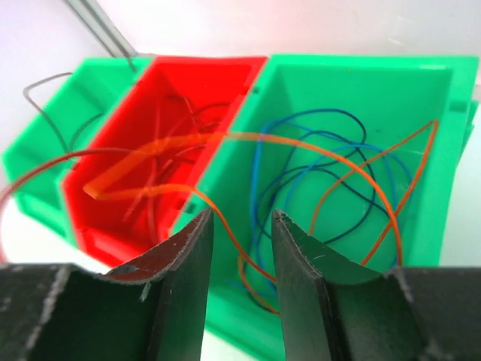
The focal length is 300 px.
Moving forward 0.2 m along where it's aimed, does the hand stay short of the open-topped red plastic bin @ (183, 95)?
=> No.
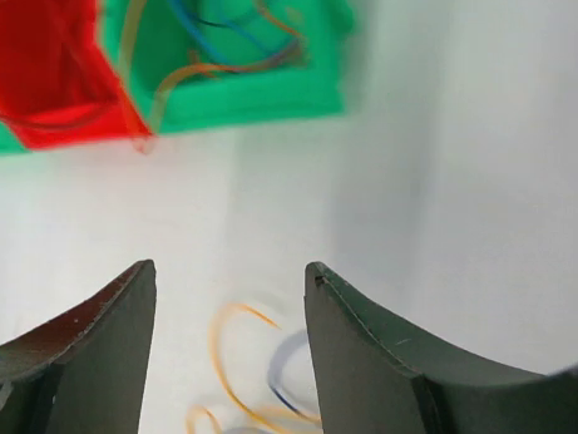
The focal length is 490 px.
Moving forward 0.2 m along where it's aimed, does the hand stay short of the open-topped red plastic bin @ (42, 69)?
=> Yes.
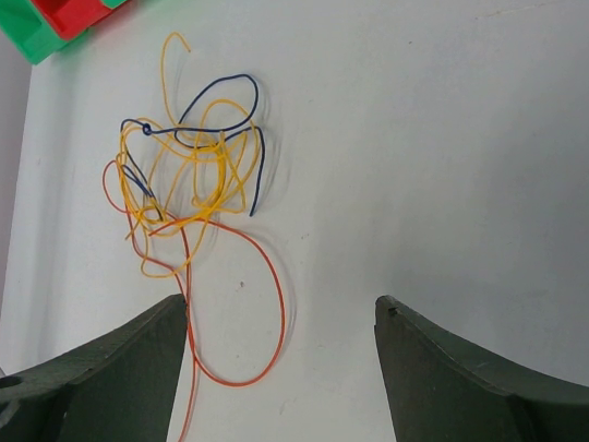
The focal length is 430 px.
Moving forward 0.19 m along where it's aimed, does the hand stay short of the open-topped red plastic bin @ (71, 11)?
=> Yes.
